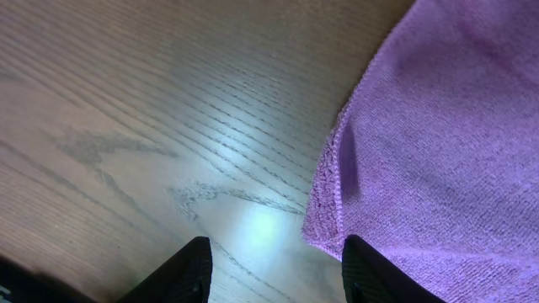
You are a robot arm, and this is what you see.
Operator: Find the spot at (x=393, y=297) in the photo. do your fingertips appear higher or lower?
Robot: higher
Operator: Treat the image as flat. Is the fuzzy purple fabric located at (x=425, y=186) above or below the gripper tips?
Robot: above
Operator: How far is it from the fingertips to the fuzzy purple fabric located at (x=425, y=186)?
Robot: 12 cm
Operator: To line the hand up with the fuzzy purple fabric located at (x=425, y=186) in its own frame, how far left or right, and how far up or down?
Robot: right 9 cm / down 2 cm
